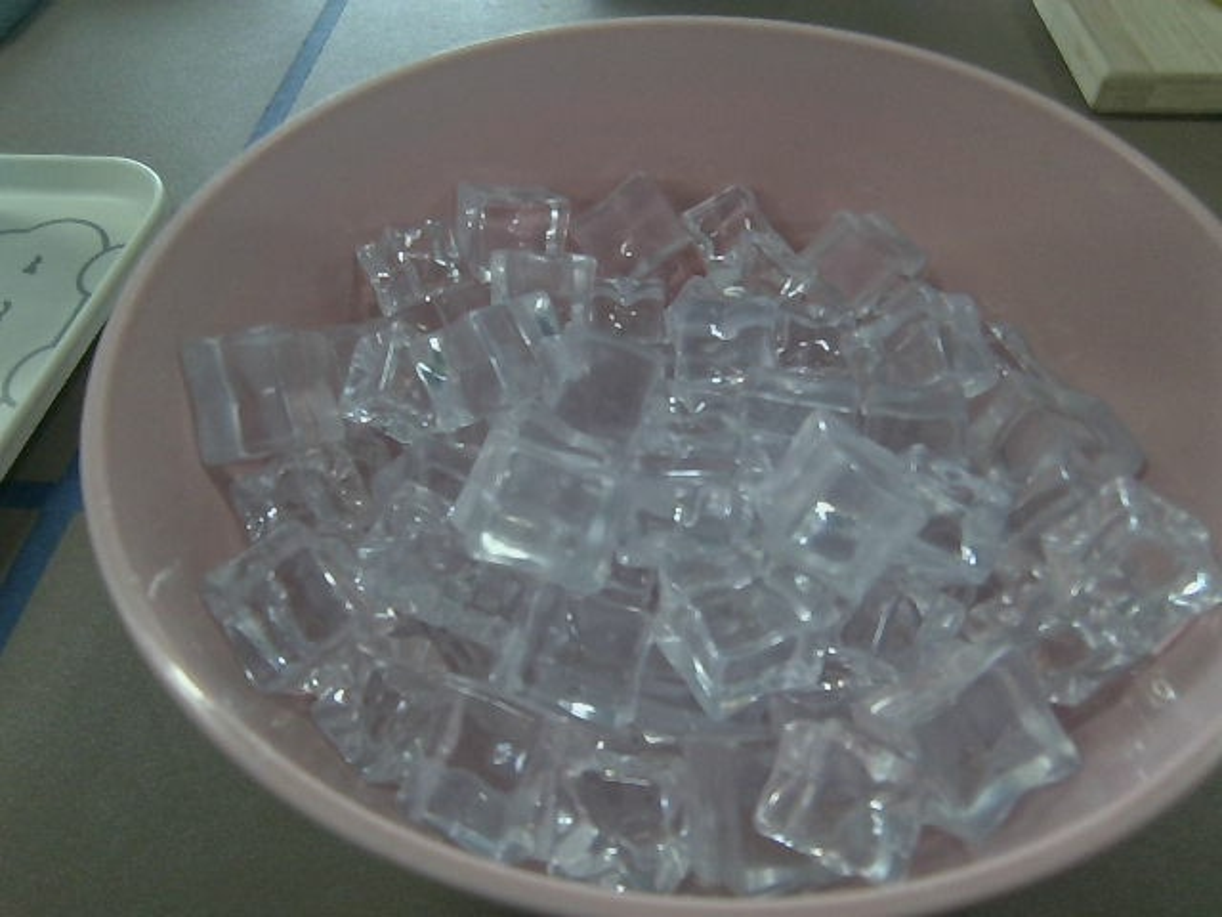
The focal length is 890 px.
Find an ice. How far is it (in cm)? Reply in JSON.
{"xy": [260, 383], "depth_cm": 17.6}
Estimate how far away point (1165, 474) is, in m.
0.174
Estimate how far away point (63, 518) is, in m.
0.246
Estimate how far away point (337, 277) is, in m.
0.205
